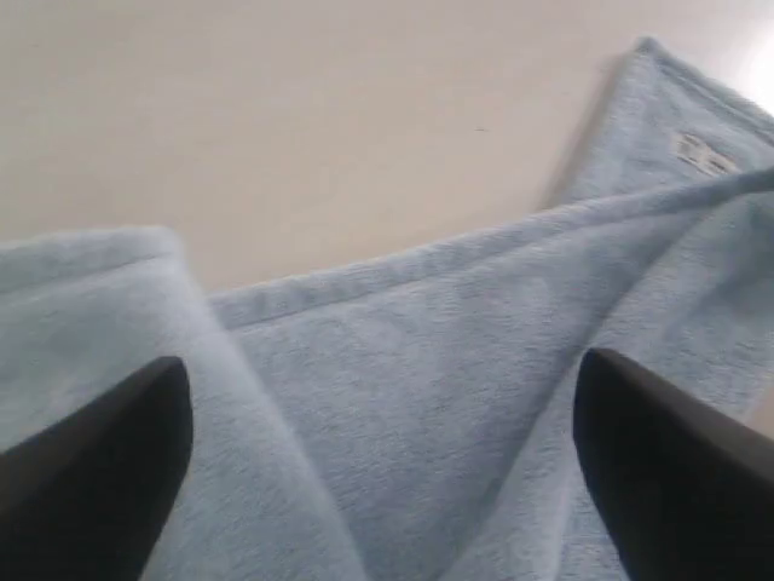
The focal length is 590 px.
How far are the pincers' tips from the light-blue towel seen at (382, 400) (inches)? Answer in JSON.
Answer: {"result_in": 6.4}
